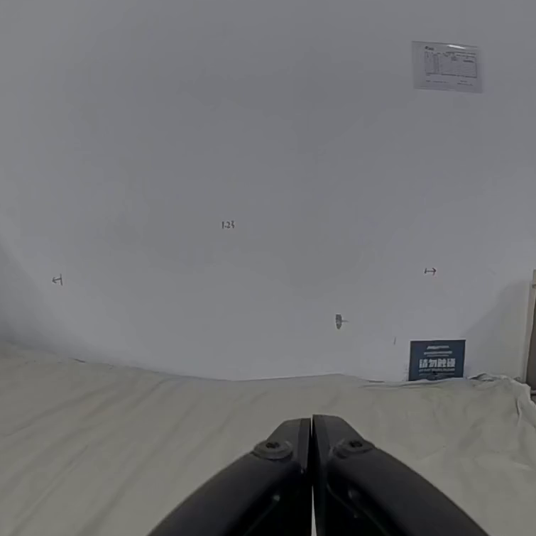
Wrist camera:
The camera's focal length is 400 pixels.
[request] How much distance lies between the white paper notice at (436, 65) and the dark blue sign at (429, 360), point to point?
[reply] 91.7 cm
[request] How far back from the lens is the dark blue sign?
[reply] 118.8 cm
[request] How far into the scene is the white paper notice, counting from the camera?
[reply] 114.4 cm
